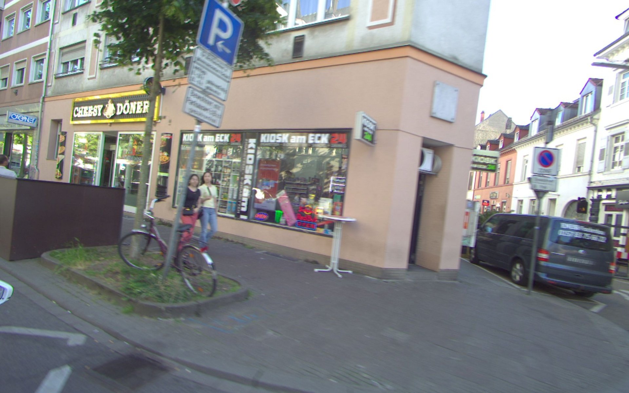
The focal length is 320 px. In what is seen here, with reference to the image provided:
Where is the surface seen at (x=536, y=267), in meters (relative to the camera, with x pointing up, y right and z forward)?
(-1.49, 5.45, 7.98)

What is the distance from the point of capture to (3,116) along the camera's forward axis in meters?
17.9

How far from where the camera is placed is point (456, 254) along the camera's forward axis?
7.31 metres

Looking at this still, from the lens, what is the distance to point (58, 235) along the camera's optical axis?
550 cm

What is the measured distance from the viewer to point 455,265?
7312 millimetres

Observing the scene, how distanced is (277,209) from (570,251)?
7.14m

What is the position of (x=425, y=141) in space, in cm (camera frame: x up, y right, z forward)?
(134, 237, 701)

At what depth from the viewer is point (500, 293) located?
22.6 feet

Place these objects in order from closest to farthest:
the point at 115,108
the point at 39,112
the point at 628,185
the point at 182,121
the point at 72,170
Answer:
the point at 182,121
the point at 115,108
the point at 72,170
the point at 39,112
the point at 628,185

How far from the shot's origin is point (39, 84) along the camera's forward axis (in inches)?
618

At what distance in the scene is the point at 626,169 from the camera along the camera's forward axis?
57.5ft

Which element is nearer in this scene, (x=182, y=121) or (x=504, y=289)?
(x=504, y=289)

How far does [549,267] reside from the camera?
309 inches

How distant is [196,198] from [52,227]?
2.33 meters

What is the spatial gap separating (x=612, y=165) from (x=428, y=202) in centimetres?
1853

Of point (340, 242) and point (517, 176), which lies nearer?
point (340, 242)

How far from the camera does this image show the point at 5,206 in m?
5.17

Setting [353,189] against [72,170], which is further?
[72,170]

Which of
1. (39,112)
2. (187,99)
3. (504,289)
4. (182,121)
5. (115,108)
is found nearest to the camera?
(187,99)

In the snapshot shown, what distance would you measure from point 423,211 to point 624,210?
16882 mm

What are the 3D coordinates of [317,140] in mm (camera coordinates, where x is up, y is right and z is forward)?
(1422, 36, 7372)

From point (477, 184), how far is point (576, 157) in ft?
59.3

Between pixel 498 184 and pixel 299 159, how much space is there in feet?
97.1
